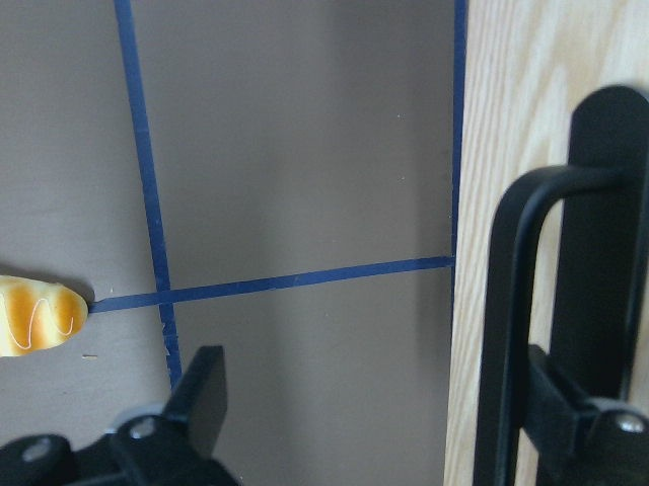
Point (575, 42) closer than point (573, 425)? True or false?
false
Is the camera more than 60mm away from point (536, 441)? True or false?
true
depth of point (594, 213)
A rough figure will do.
143mm
Estimate depth: point (31, 301). A rough figure will do.
306mm
